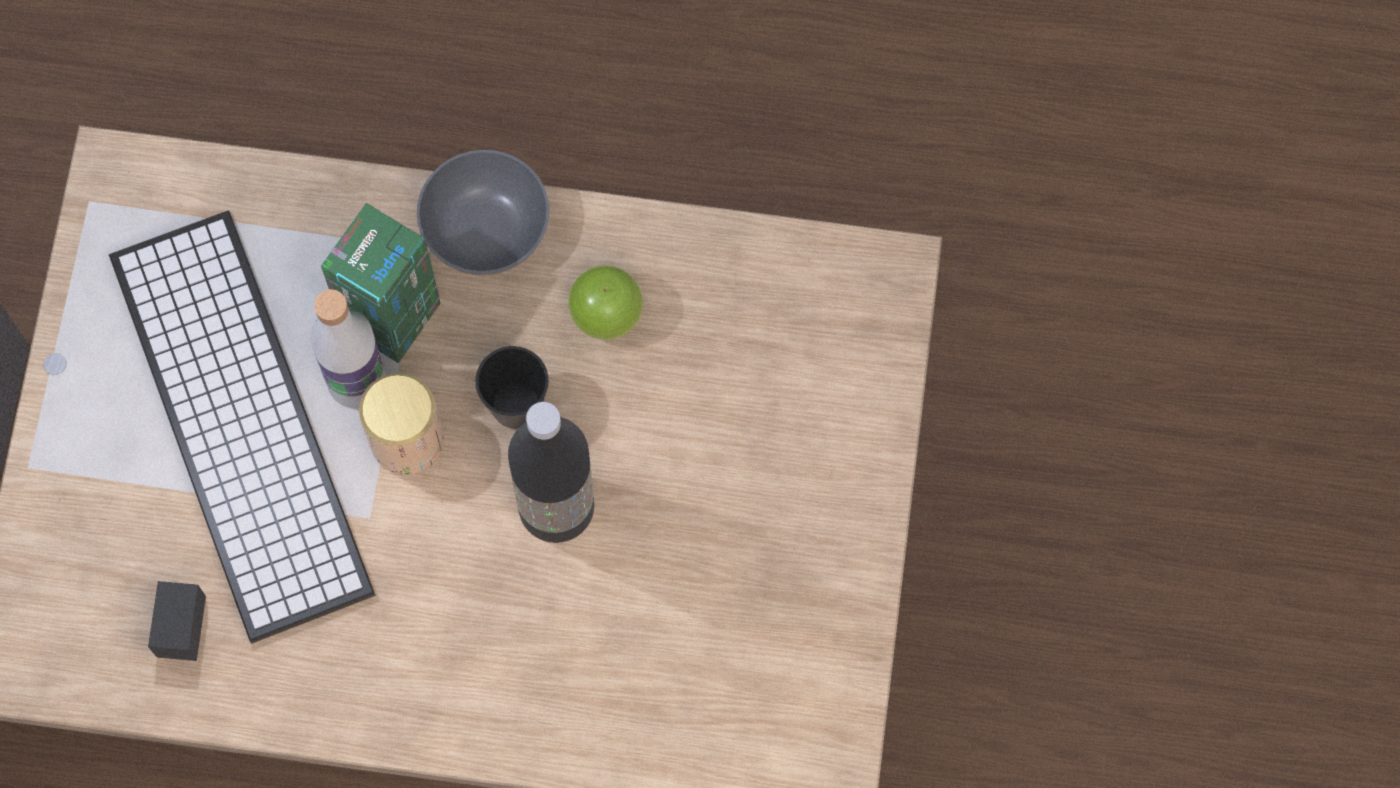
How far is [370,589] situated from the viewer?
2.768 meters

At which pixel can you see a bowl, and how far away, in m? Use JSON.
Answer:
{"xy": [483, 212], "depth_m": 2.898}

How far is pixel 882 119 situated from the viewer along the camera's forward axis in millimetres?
3862

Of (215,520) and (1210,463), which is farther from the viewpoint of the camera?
(1210,463)

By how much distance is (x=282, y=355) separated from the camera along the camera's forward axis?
283.9 cm

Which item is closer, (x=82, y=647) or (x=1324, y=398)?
(x=82, y=647)

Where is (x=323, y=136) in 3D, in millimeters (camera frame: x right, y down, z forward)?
(-514, -351, 3847)

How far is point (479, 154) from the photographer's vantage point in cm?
287.1

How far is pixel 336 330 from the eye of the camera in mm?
2652

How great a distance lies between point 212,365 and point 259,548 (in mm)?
196

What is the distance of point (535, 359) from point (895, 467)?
377 millimetres

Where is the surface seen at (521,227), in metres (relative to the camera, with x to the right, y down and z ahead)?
(-0.183, -0.171, 2.891)

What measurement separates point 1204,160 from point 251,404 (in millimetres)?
1568

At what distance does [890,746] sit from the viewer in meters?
3.603

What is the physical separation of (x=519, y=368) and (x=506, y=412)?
5.1 cm

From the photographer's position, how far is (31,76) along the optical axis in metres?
3.869

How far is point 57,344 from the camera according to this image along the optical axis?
9.366 ft

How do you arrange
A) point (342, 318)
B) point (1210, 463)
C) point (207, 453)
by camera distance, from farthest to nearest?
1. point (1210, 463)
2. point (207, 453)
3. point (342, 318)

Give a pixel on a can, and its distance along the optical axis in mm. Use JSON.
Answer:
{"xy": [401, 423], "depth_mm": 2718}
